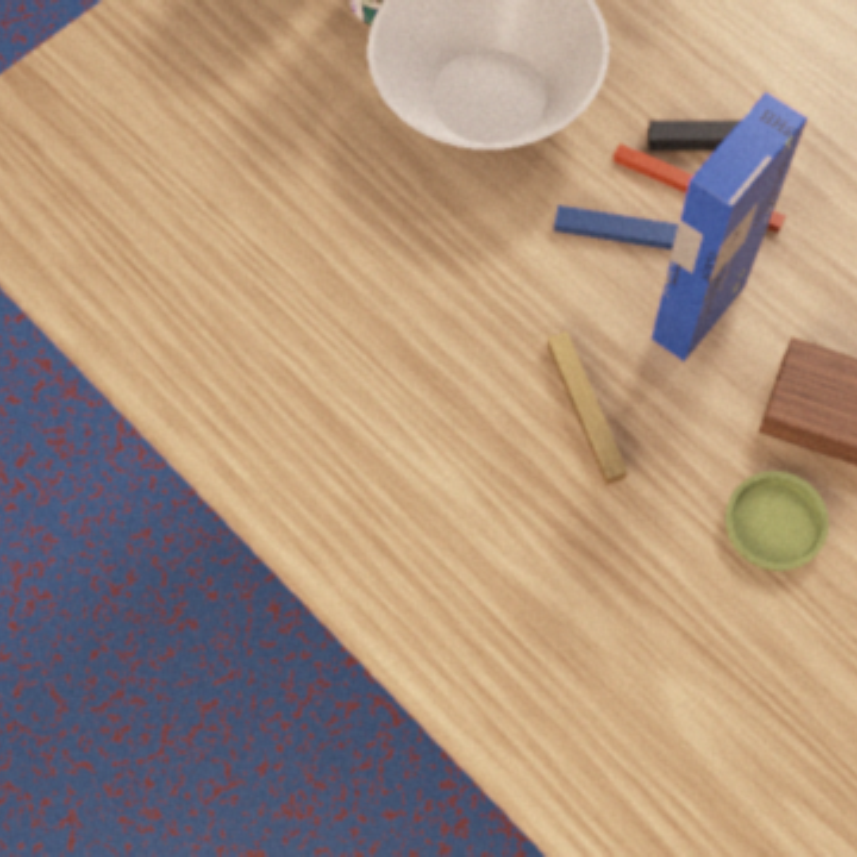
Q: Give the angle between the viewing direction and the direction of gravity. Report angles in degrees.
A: 22 degrees
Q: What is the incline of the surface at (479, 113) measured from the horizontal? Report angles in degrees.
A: 0 degrees
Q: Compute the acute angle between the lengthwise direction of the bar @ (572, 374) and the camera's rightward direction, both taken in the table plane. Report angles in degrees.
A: 71 degrees
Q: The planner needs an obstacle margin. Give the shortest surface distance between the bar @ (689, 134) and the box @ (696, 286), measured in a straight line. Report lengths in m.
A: 0.085 m
